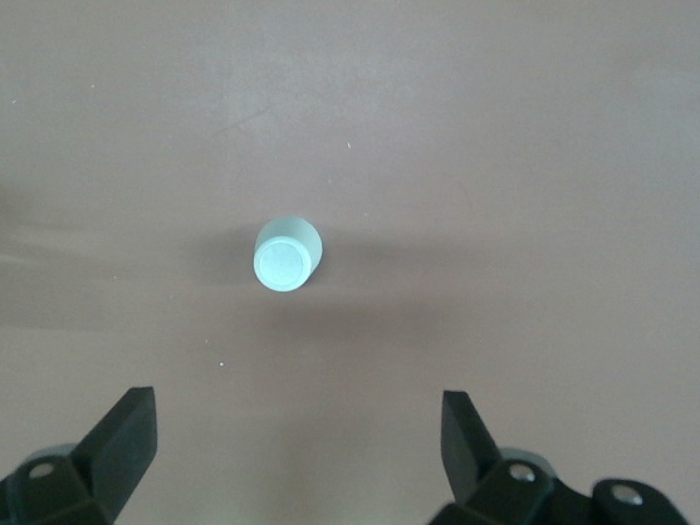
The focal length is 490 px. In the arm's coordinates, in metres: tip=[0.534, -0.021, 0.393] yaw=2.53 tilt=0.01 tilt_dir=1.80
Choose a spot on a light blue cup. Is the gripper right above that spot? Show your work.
Light blue cup: at (289, 243)
Where the gripper would land: (320, 235)
Offset right in the image: about -0.029 m
Offset up in the image: about 0.004 m
Image right, in the arm's axes = (cos(yaw), sin(yaw)) = (cos(2.53), sin(2.53)) = (-0.819, 0.574)
Image up, in the arm's axes = (-sin(yaw), cos(yaw)) = (-0.574, -0.819)
Move = offset right * image right + offset up * image up = -0.029 * (-0.819, 0.574) + 0.004 * (-0.574, -0.819) = (0.021, -0.020) m
New position = tip + move = (0.534, -0.021) + (0.021, -0.020) = (0.555, -0.041) m
Length of the move = sqrt(0.021^2 + (-0.020)^2) = 0.029 m
Lined up (within 0.02 m)? 0.029 >= 0.02, so no
